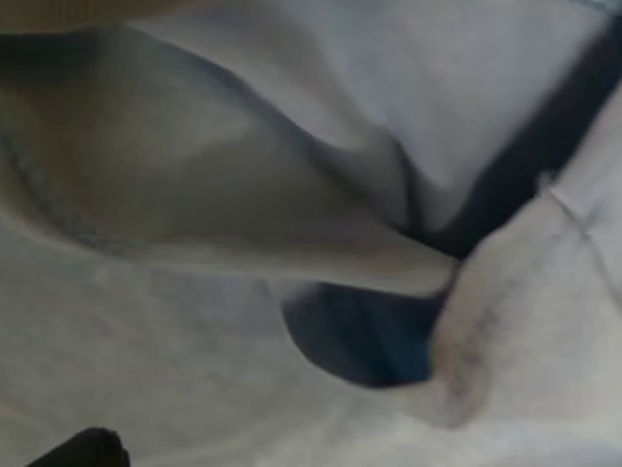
camera-nearest of the surface at column 600, row 461 and the surface at column 242, row 215: the surface at column 242, row 215
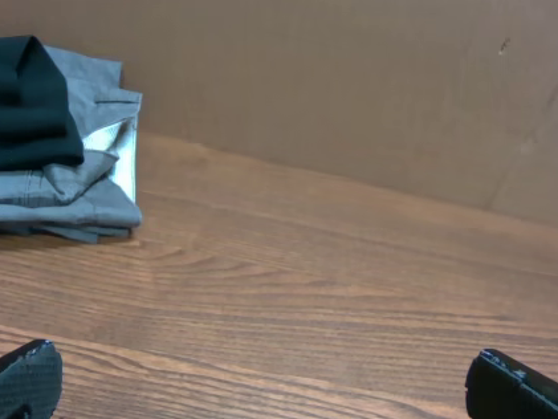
camera-nearest of the surface at column 49, row 249 and the surface at column 544, row 216: the surface at column 49, row 249
